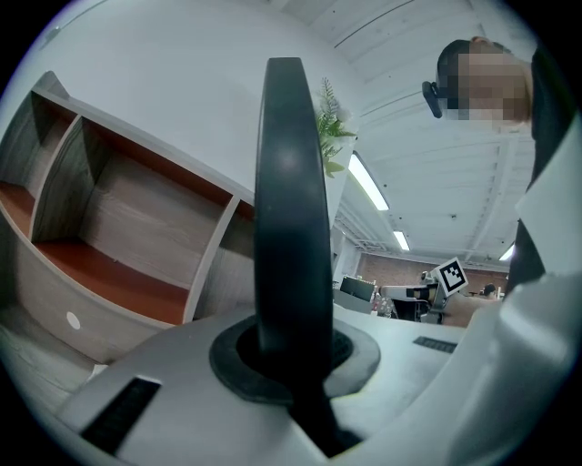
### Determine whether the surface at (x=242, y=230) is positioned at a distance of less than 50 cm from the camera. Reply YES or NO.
YES.

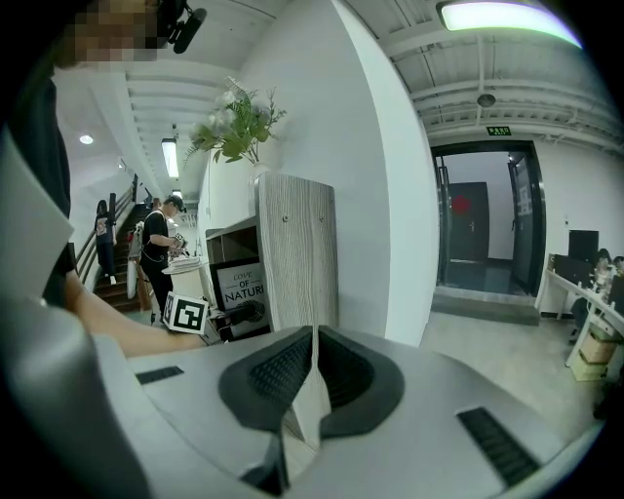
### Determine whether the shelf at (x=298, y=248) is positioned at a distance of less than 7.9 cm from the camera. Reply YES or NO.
NO.

